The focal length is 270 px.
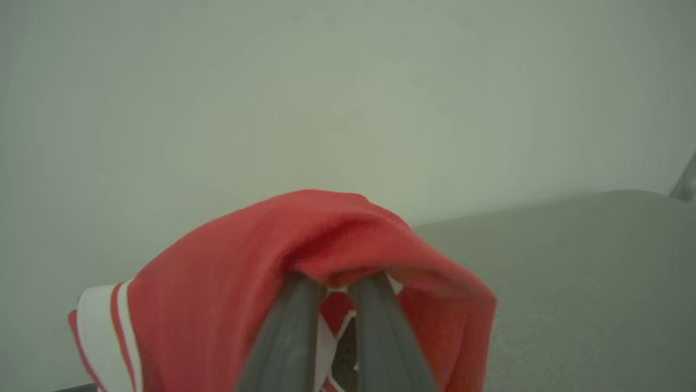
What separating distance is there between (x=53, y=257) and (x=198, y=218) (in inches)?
9.04

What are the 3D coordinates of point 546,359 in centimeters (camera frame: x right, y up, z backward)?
(19.0, -13.6, -25.2)

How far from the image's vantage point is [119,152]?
1.101 ft

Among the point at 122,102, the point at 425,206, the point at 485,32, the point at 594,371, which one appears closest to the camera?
the point at 594,371

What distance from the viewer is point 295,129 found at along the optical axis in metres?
0.369

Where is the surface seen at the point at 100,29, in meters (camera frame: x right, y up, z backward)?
(-0.267, 0.202, -0.268)

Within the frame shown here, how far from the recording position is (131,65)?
291 mm

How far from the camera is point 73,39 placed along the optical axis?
26.6 cm

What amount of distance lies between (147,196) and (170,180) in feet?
0.143

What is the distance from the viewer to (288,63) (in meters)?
0.326

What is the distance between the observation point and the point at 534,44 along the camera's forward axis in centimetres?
42.6

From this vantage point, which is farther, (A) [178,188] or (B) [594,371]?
(A) [178,188]

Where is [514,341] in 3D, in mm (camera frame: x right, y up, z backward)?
(168, -126, -269)

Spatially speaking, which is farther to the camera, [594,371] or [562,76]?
[562,76]

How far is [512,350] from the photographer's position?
0.862ft

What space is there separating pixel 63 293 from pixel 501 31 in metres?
0.822

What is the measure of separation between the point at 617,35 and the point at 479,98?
317mm

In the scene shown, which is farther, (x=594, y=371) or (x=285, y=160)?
(x=285, y=160)

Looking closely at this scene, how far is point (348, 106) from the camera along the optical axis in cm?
37.6

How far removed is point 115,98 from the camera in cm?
30.4

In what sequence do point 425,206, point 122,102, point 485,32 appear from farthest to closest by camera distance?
point 425,206, point 485,32, point 122,102

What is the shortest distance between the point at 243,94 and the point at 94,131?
18.9cm

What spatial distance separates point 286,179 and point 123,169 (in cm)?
21.3
